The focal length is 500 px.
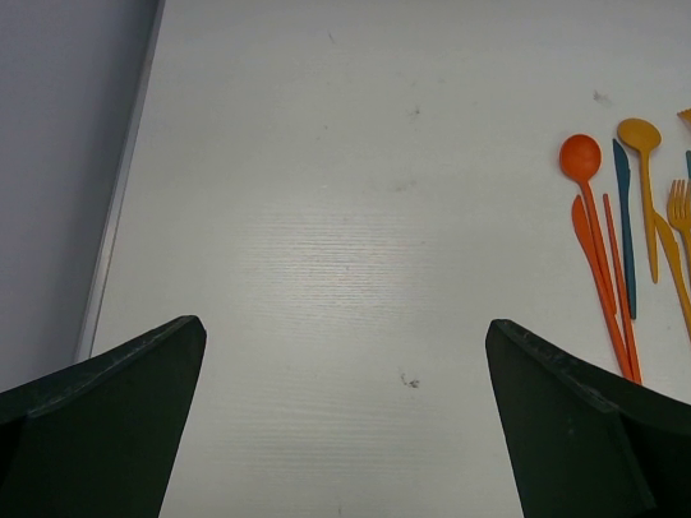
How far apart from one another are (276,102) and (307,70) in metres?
0.05

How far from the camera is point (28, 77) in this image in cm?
41.4

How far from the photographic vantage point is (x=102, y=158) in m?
0.52

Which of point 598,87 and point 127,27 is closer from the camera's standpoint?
point 598,87

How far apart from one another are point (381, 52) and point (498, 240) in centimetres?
24.3

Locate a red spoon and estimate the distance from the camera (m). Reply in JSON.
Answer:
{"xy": [581, 158], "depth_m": 0.472}

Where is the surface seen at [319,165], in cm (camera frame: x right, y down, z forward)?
(-2.5, -9.3, 49.7)

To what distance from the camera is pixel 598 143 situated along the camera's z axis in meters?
0.48

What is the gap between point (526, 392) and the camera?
0.11 meters

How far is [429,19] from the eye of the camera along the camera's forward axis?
0.55m

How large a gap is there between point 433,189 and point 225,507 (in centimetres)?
33.4

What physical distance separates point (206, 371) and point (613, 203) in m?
0.41

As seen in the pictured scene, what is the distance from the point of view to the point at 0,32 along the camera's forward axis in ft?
1.26

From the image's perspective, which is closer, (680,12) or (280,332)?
(280,332)

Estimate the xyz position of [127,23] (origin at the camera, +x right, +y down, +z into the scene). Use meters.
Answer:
(-0.241, -0.260, 0.560)

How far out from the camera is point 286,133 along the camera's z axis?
0.51m

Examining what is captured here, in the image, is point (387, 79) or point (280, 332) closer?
point (280, 332)

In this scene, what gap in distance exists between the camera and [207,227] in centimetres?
48.0
